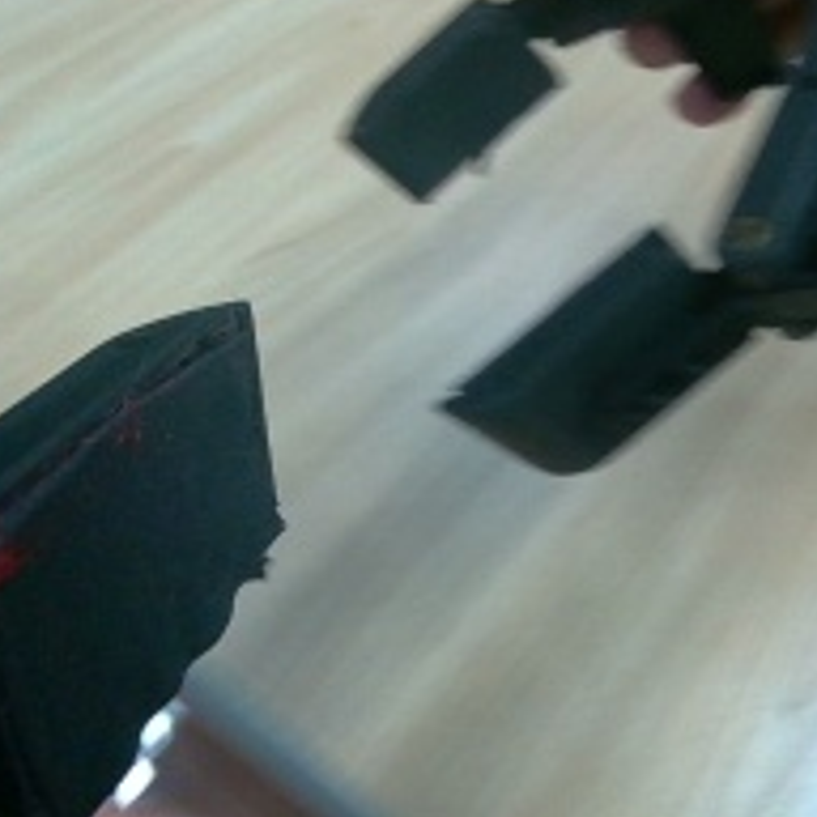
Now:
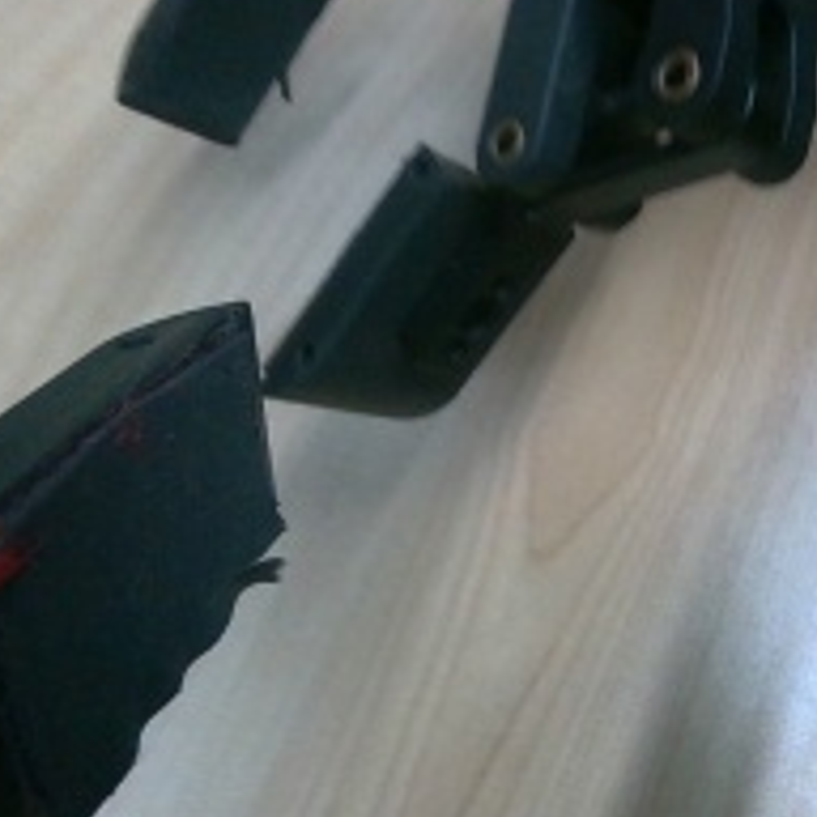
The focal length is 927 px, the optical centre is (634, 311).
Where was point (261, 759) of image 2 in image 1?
[714, 614]
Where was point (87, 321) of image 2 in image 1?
hidden
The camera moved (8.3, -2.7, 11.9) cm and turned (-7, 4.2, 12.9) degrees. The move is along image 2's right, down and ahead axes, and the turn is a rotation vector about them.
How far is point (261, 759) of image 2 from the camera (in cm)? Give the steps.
Match in image 1: (714, 614)
Lens distortion: small
Corrected for the turn = (714, 614) rotated by (7, -4.2, -12.9) degrees = (696, 476)
Parallax in x = 696 - 261 = 435 px
Pixels from centre = 696 - 634 = 62 px
Depth = (focal length * move right - pixels from centre * move ahead) / parallax = (927 * 8.3 - 62 * 11.9) / 435 = (7694.1 - 737.8) / 435 = 6956.3 / 435 = 16.0 cm
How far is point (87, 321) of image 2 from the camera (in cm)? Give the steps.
Match in image 1: hidden, so can't triangulate
Depth: about 19.6 cm
